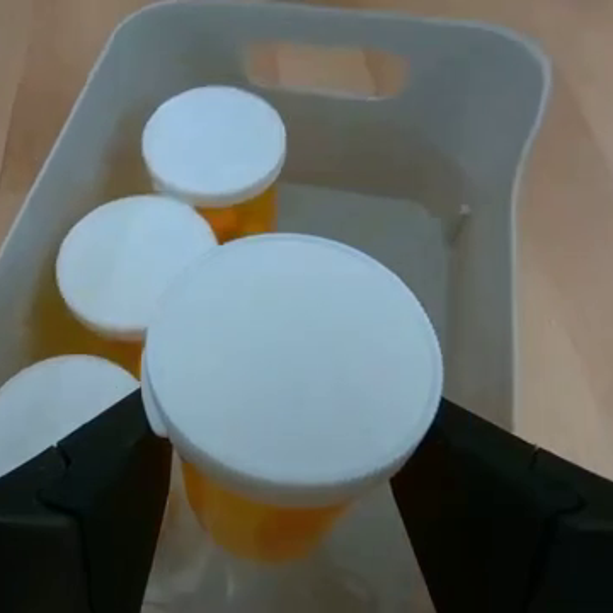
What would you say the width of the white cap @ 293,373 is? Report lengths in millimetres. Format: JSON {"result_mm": 41}
